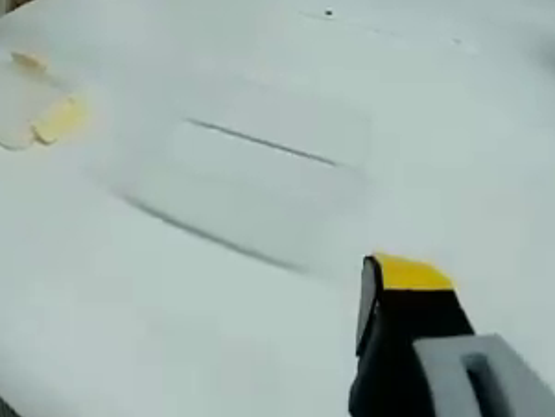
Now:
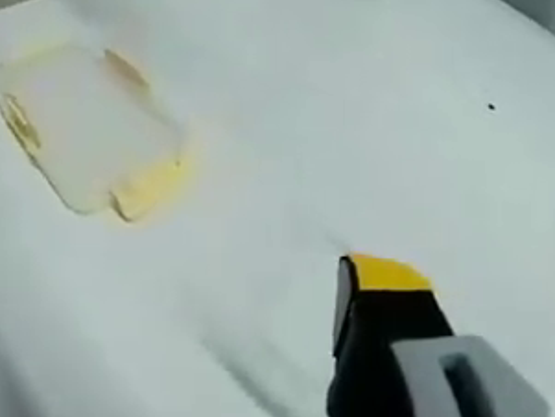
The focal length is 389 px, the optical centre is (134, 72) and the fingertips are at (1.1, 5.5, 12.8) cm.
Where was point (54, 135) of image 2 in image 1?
out of view
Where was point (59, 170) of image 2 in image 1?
out of view
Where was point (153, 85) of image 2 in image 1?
[51, 67]
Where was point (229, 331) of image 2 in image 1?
[134, 189]
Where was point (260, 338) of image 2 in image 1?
[156, 186]
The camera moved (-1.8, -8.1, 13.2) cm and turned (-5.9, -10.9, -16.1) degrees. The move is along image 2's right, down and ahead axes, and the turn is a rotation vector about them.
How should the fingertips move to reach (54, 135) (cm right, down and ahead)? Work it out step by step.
In image 1: out of view, so can't triangulate
Estimated depth ≈ 29.6 cm
Right of the camera ≈ -6.3 cm
Down from the camera ≈ 5.0 cm
Offset = (right, down, depth) − fingertips = (-6.3, 5.0, 29.6) − (1.1, 5.5, 12.8) = (-7.4, -0.5, 16.8) cm
Between the fingers? no
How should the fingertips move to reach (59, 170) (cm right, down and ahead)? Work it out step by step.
In image 1: out of view, so can't triangulate
Estimated depth ≈ 26.9 cm
Right of the camera ≈ -5.4 cm
Down from the camera ≈ 7.1 cm
Offset = (right, down, depth) − fingertips = (-5.4, 7.1, 26.9) − (1.1, 5.5, 12.8) = (-6.5, 1.6, 14.1) cm
Between the fingers? no
